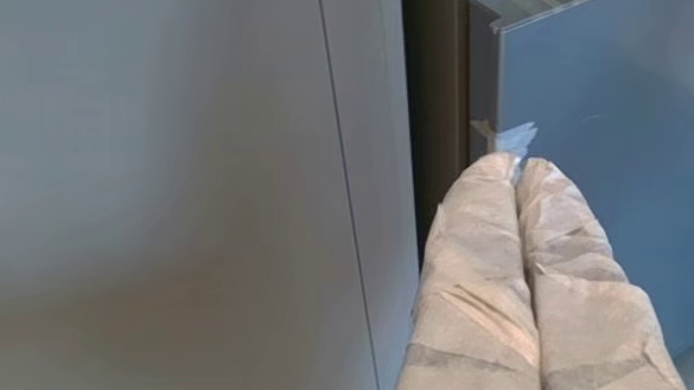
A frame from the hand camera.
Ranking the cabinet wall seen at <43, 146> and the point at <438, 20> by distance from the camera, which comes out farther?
The point at <438, 20>.

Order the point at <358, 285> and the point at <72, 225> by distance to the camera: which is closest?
The point at <72, 225>.

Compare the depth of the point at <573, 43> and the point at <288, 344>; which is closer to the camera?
The point at <573, 43>.

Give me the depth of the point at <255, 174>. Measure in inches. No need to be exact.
26 inches.

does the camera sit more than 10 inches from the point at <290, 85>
Yes.

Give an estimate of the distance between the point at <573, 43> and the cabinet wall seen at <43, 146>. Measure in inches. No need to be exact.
16 inches.

